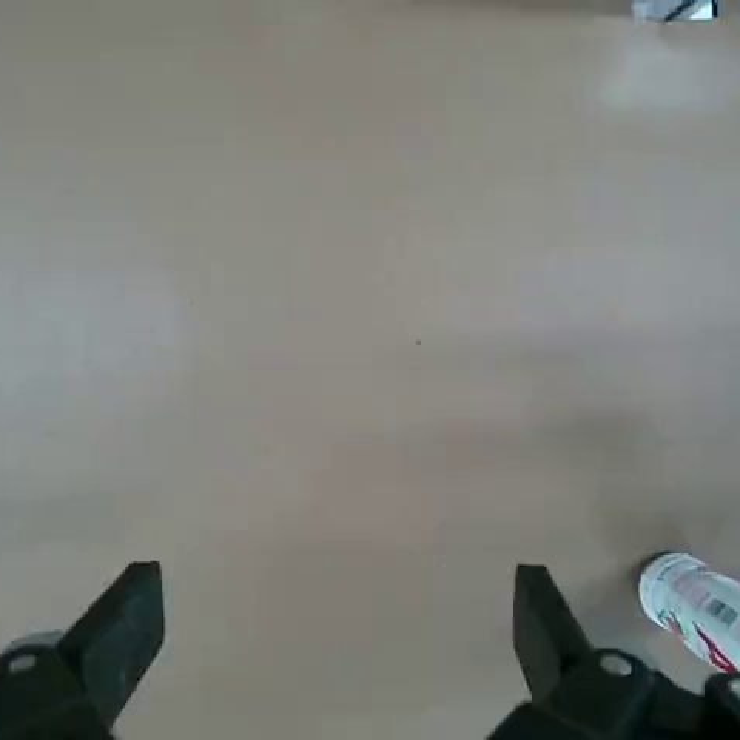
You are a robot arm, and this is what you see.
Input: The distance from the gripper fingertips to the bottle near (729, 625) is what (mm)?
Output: 408 mm.
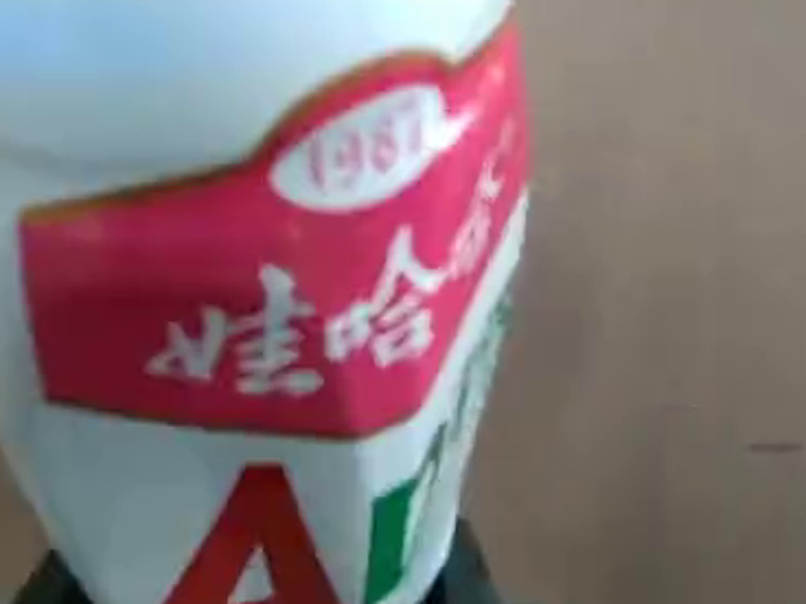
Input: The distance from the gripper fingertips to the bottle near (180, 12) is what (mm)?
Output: 124 mm.
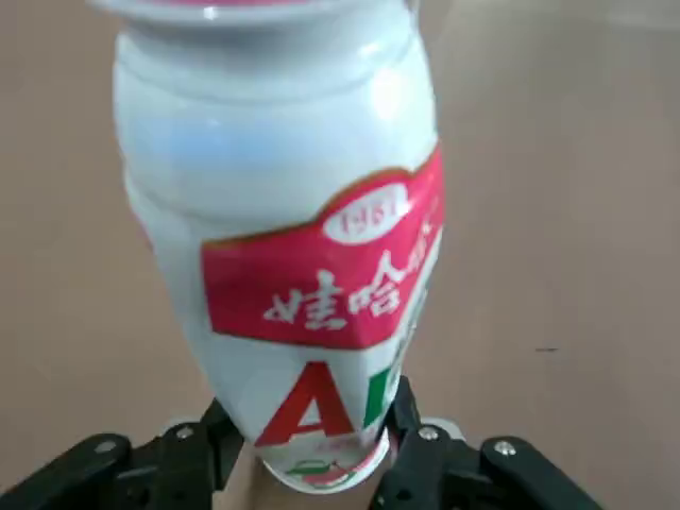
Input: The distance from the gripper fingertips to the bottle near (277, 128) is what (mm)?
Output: 124 mm.
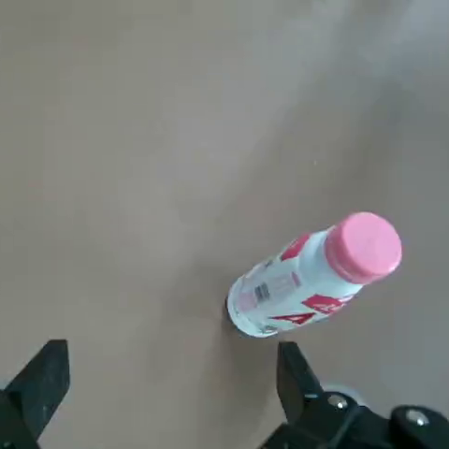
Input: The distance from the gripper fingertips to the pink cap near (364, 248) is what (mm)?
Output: 125 mm.
